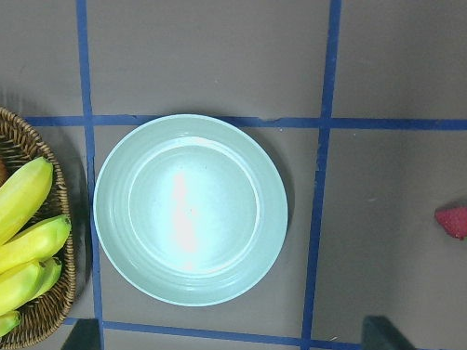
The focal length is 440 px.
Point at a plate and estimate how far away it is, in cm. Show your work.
Position in the image: (190, 199)
Opposite edges: (120, 141), (260, 280)
Size in the image = √((260 - 120)² + (280 - 141)²) = 197 px
Actual size ≈ 19.8 cm
Depth = focal length · actual size / size in the image = 440 · 19.8 / 197 = 44.2 cm
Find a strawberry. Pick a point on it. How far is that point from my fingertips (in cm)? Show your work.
Where the fingertips would meet: pixel (230, 327), depth ≈ 15.9 cm
Strawberry: pixel (459, 222), depth ≈ 39.5 cm
Forward = object depth - fingertip depth = 39.5 - 15.9 = 23.6 cm
Right of the fingertips ≈ 22.6 cm
Down from the fingertips ≈ -3.8 cm
Straight-line distance = √(forward² + right² + down²) = √(23.6² + 22.6² + (-3.8)²) = 32.9 cm
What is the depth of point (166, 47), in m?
0.422
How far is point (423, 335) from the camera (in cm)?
45.5
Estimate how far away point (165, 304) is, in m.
0.495
